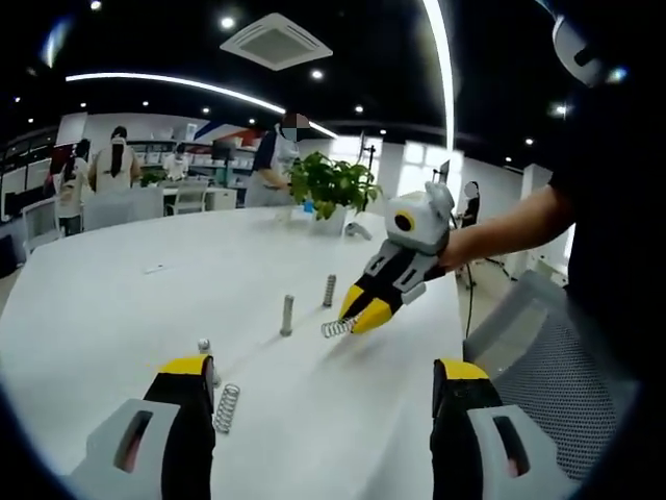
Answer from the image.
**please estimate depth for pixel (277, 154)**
Along the camera's viewing axis, pixel (277, 154) is 1.33 m out.

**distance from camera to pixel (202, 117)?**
From the lens, pixel (202, 117) is about 3.83 m away.

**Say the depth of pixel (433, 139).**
From where the picture was taken, pixel (433, 139) is about 4.22 m away.

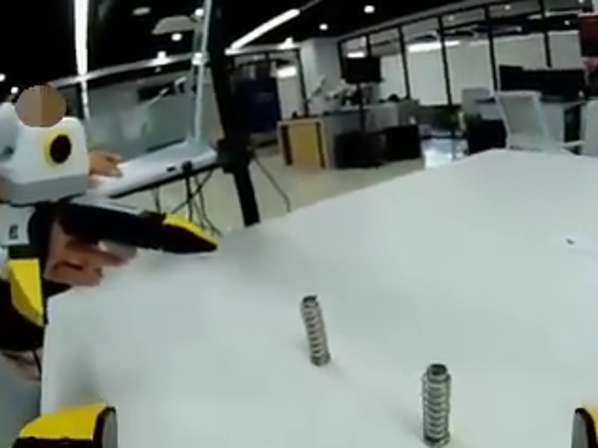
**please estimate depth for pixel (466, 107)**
Along the camera's viewing axis, pixel (466, 107) is 4.98 m out.

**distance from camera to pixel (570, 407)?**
From the lens, pixel (570, 407) is about 0.20 m away.

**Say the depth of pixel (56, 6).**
From where the picture was taken, pixel (56, 6) is about 3.46 m away.

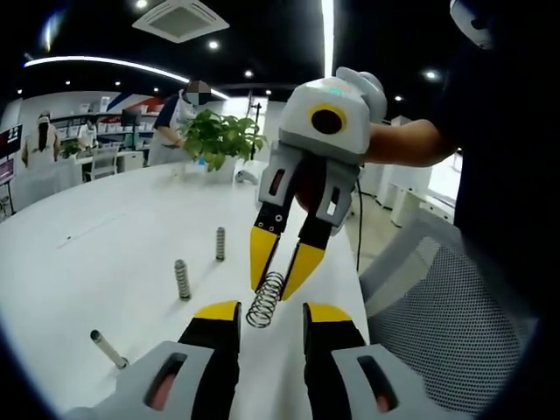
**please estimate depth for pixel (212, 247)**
Along the camera's viewing axis, pixel (212, 247) is 0.32 m out.

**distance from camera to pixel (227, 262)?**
From the lens, pixel (227, 262) is about 0.29 m away.

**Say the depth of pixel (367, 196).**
From where the picture was taken, pixel (367, 196) is about 5.09 m away.

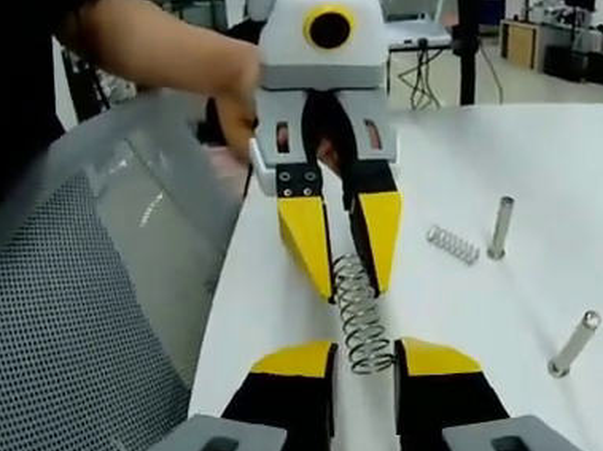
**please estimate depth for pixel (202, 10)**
Along the camera's viewing axis, pixel (202, 10) is 4.76 m out.

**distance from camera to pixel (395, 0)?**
From the lens, pixel (395, 0) is about 4.37 m away.

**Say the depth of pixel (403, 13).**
From where the picture was taken, pixel (403, 13) is about 4.45 m away.

